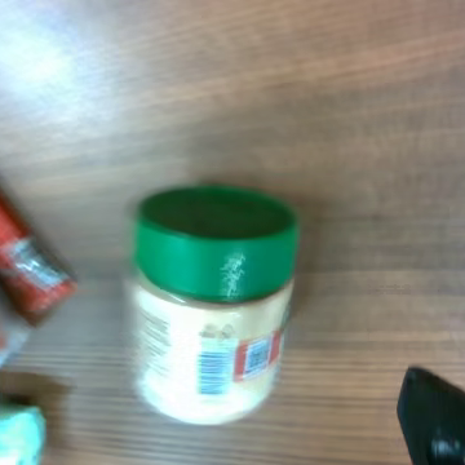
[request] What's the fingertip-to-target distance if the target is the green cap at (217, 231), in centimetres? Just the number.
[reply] 6.5
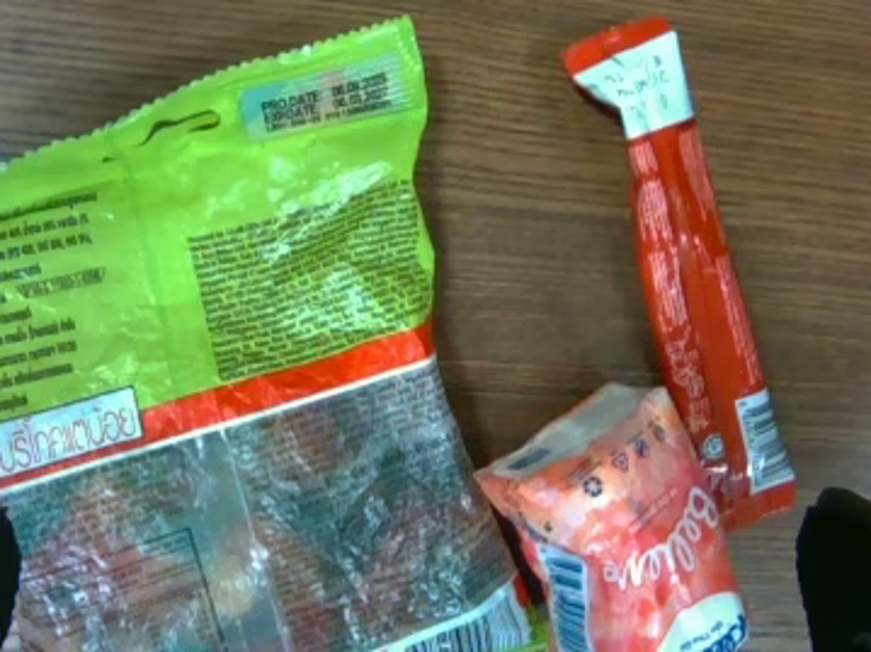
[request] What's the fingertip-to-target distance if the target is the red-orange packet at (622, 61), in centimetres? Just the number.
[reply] 16.2
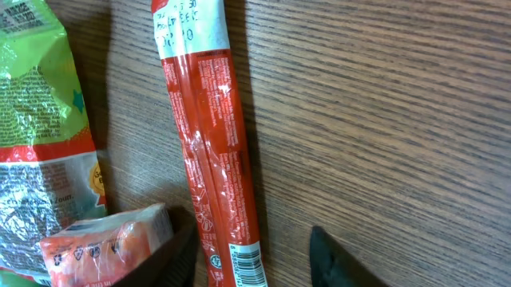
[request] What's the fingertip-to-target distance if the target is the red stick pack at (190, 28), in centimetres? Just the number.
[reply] 8.2
